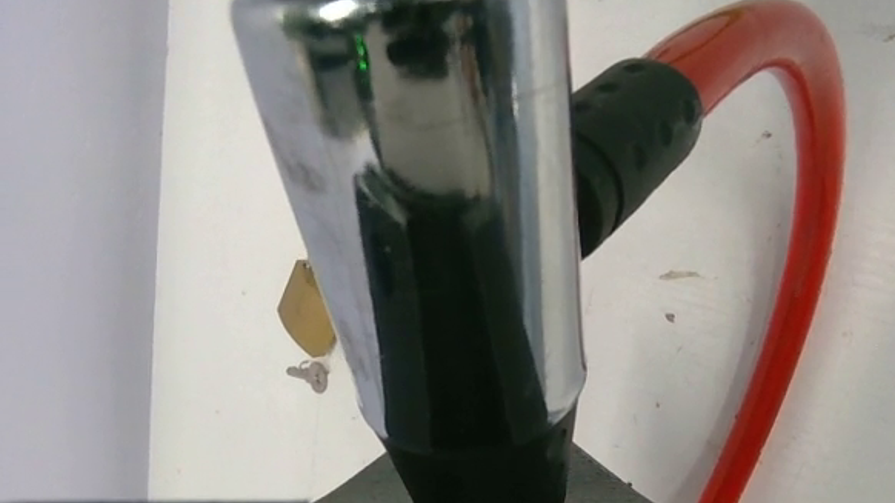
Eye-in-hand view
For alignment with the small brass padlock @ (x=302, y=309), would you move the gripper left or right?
Left, as far as I can tell.
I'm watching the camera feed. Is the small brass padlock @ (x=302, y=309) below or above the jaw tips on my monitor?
The small brass padlock @ (x=302, y=309) appears above the jaw tips in the picture.
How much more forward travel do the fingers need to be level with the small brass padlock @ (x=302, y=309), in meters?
Still 0.158 meters.
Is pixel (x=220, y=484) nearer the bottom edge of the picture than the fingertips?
Yes.
